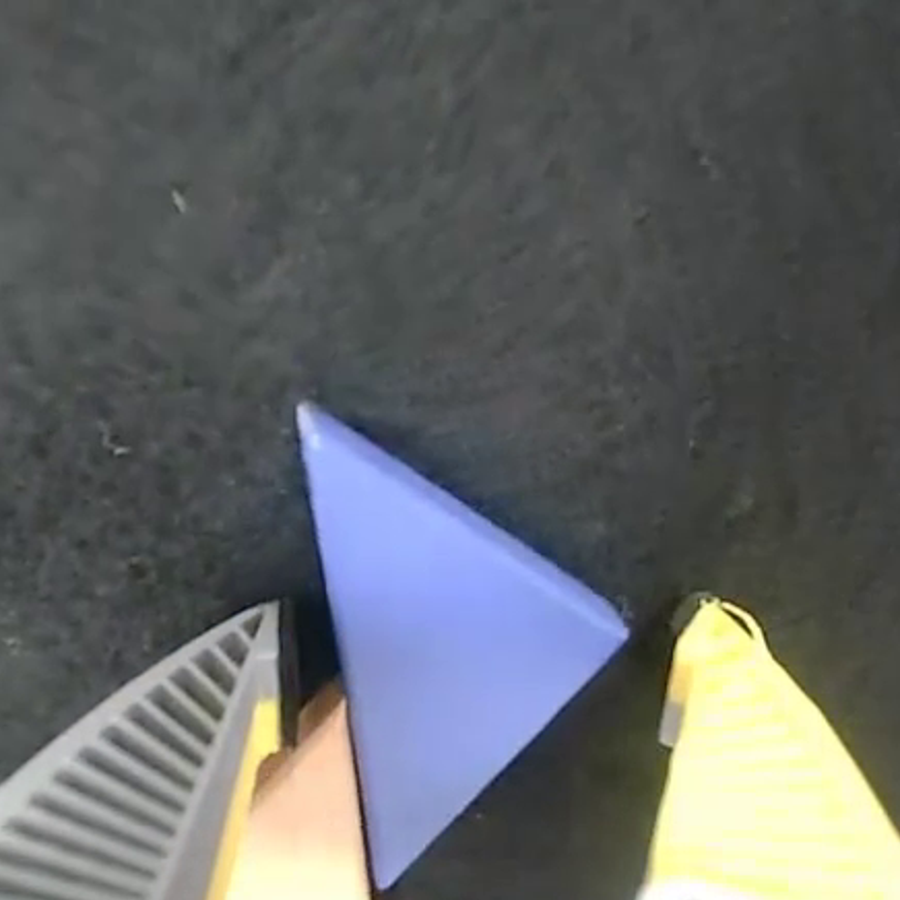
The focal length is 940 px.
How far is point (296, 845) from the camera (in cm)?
11.4
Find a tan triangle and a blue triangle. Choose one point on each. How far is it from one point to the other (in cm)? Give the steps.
Tan triangle: at (302, 865), depth ≈ 11.5 cm
Blue triangle: at (467, 638), depth ≈ 10.4 cm
Difference in the image plane ≈ 3.5 cm
Depth difference = 11.5 - 10.4 = 1.1 cm
Distance = √(difference in the image plane² + depth difference²) = √(3.5² + 1.1²) = 3.7 cm
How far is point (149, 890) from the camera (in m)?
0.080
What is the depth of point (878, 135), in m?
0.095
